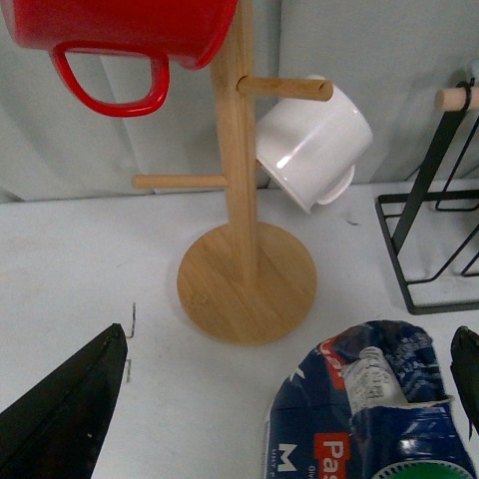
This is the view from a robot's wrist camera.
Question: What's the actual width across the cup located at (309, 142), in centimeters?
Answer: 6.6 cm.

